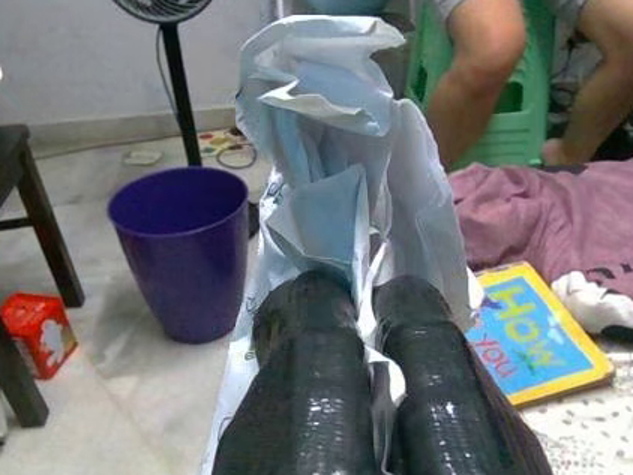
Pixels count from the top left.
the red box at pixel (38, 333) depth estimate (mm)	1094
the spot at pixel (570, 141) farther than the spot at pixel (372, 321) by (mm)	1259
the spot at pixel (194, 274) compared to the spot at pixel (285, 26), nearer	spot at pixel (285, 26)
